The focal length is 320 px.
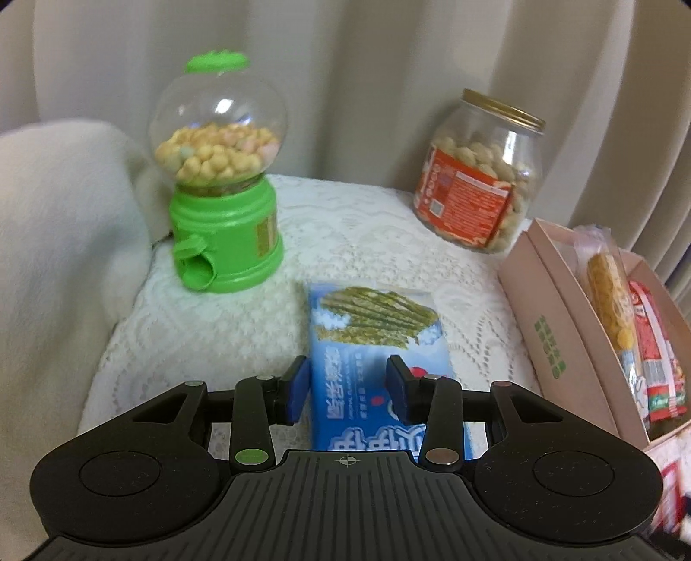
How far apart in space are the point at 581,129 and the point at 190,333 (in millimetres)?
458

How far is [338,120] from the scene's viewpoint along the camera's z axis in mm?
325

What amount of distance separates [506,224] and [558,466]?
0.863ft

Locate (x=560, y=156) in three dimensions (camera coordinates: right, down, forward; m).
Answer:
(0.268, -0.159, 0.316)

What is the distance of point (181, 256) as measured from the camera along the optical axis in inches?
6.94

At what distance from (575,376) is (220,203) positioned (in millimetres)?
239

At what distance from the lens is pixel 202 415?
0.079 m

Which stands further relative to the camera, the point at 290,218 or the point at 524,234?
the point at 290,218

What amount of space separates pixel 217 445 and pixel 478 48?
15.40 inches

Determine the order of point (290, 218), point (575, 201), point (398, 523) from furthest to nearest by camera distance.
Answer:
point (575, 201)
point (290, 218)
point (398, 523)

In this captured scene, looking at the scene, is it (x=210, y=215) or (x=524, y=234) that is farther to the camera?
(x=524, y=234)

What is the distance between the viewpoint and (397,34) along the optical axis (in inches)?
9.37

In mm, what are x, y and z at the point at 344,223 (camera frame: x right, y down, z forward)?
(-1, -54, 284)

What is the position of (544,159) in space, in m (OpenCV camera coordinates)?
(0.245, -0.154, 0.323)

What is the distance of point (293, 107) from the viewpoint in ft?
0.973

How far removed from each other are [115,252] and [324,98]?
0.257 meters

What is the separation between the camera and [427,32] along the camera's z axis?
0.228 metres

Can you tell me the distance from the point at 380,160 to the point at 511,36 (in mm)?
221

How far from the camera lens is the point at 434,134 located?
28.3 cm

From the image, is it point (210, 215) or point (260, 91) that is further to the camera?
point (210, 215)

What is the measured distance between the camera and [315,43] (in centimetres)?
25.1

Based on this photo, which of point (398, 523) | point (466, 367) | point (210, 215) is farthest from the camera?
point (466, 367)

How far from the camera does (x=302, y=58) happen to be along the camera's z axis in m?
0.259
